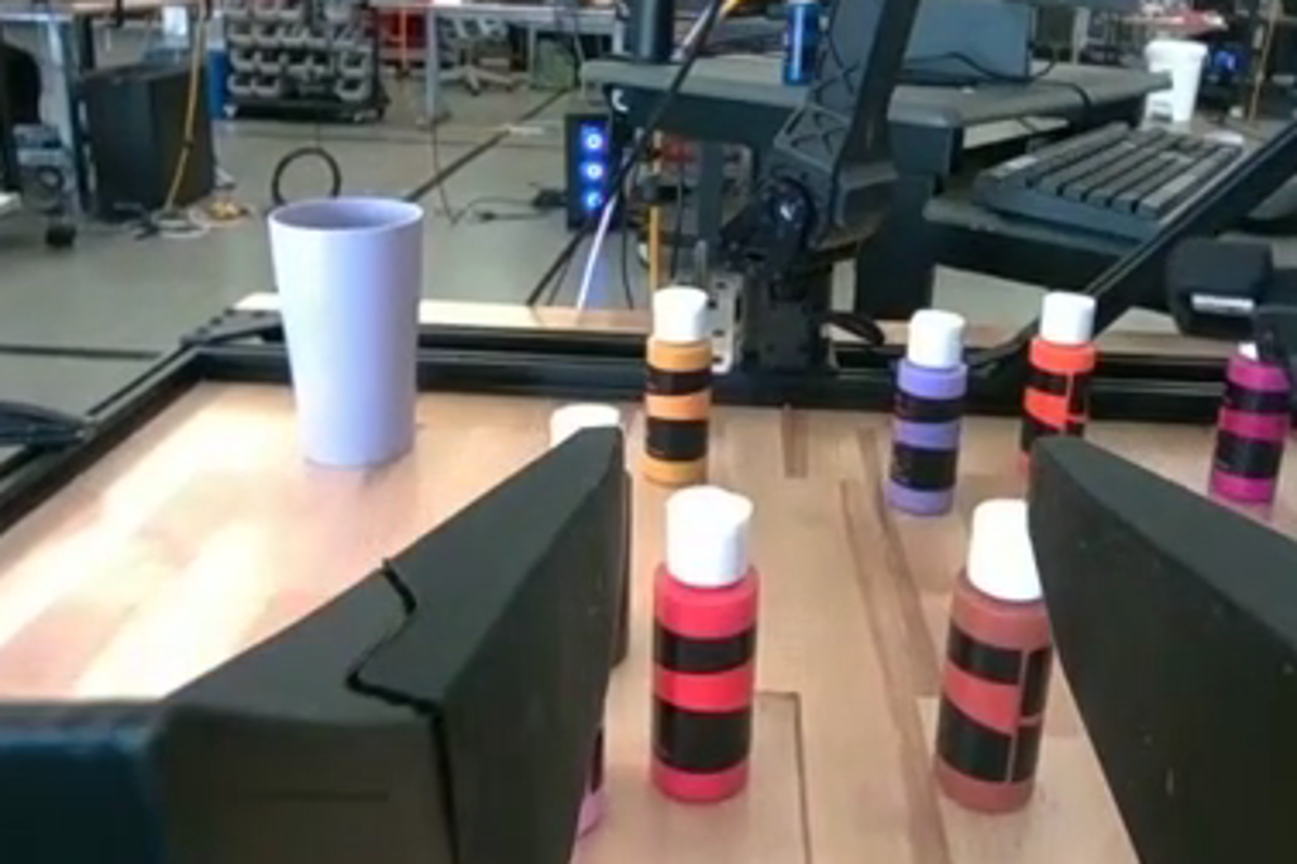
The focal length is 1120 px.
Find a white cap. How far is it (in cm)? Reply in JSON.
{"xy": [706, 514], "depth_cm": 34.5}
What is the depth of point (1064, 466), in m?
0.098
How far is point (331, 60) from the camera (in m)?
5.376
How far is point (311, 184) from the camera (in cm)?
458.7
